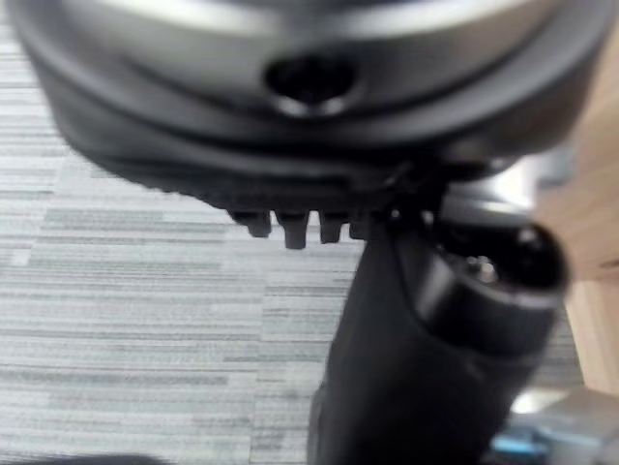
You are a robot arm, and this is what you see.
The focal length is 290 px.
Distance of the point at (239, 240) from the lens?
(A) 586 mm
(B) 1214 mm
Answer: (A) 586 mm
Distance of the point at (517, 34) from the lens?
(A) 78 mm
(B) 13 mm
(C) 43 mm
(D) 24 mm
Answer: (C) 43 mm
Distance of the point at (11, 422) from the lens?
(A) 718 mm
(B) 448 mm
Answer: (B) 448 mm
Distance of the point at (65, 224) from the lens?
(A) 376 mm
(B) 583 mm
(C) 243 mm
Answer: (B) 583 mm
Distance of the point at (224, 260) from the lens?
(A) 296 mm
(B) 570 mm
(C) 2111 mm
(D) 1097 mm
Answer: (B) 570 mm
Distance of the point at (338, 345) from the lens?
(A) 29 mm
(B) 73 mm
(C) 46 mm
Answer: (B) 73 mm
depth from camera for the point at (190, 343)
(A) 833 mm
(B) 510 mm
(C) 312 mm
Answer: (B) 510 mm
